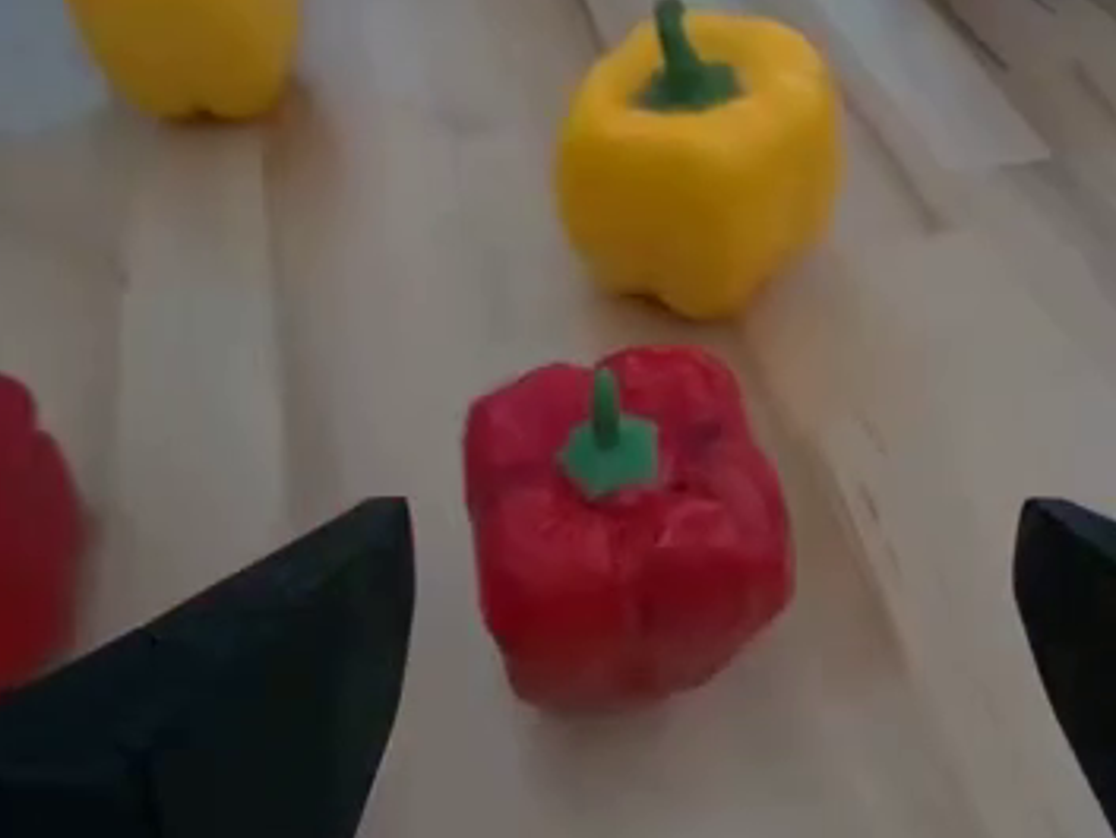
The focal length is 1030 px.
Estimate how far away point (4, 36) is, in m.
0.42
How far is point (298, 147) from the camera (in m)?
0.37
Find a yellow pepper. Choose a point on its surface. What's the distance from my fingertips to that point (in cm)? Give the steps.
Where the fingertips would meet: at (727, 539), depth ≈ 10.9 cm
Yellow pepper: at (700, 156), depth ≈ 25.7 cm
Forward = object depth - fingertip depth = 25.7 - 10.9 = 14.8 cm
Right of the fingertips ≈ 0.8 cm
Down from the fingertips ≈ -7.0 cm
Distance = √(forward² + right² + down²) = √(14.8² + 0.8² + (-7.0)²) = 16.4 cm
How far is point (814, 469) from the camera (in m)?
0.28
